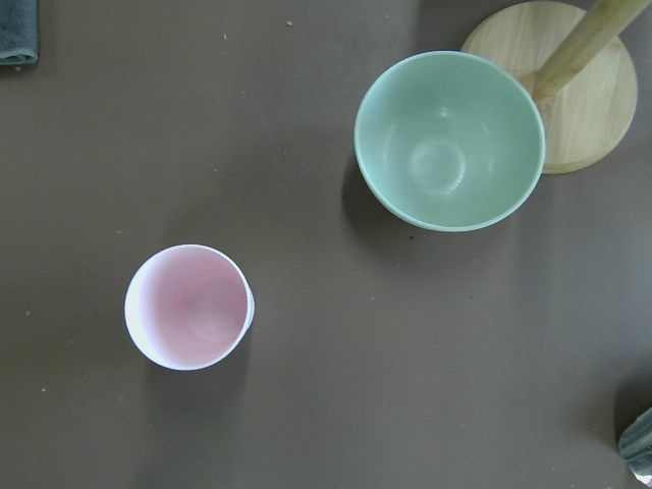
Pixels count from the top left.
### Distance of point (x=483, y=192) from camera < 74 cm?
yes

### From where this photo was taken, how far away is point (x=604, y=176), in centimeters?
around 38.7 cm

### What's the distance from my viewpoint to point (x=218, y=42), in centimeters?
around 40.7 cm

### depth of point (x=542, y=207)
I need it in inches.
around 15.1 in

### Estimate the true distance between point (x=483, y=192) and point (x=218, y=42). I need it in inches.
around 10.1 in

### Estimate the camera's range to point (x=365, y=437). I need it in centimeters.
around 35.5 cm

